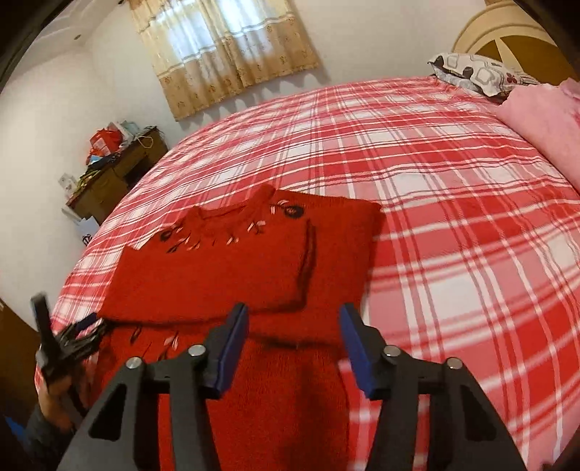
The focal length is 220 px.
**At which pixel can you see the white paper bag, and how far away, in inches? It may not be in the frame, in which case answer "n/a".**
n/a

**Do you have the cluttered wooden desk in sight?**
yes

